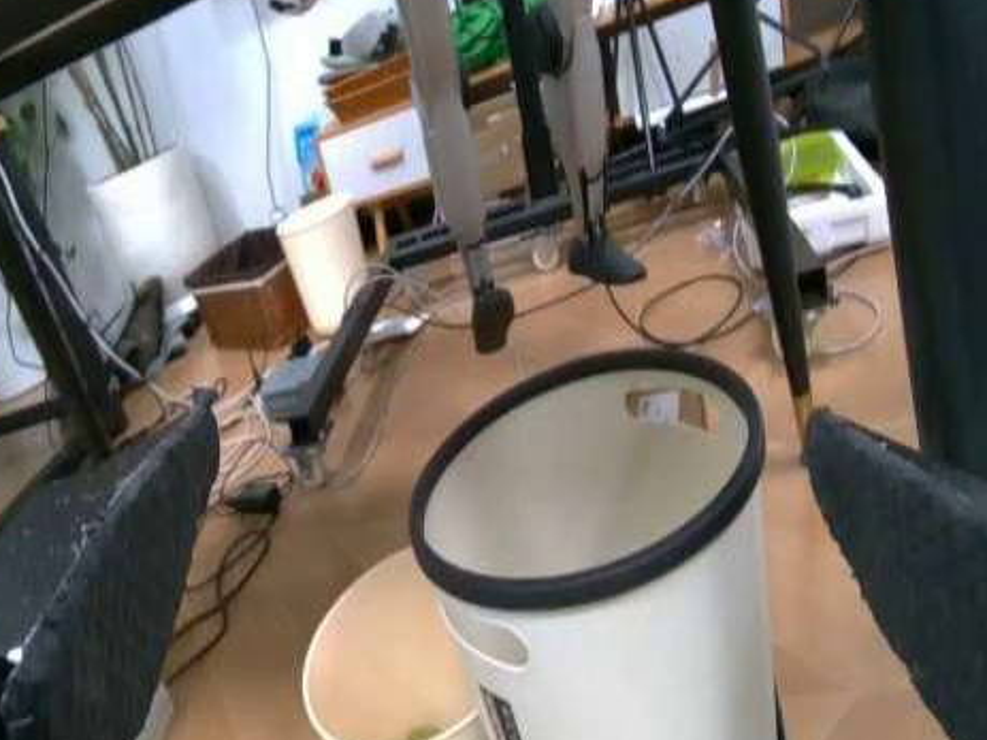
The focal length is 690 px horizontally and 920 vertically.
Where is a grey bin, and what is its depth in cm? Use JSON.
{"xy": [606, 625], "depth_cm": 34.7}
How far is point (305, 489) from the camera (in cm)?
150.0
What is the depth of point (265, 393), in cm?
177.2
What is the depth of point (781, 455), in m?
1.060
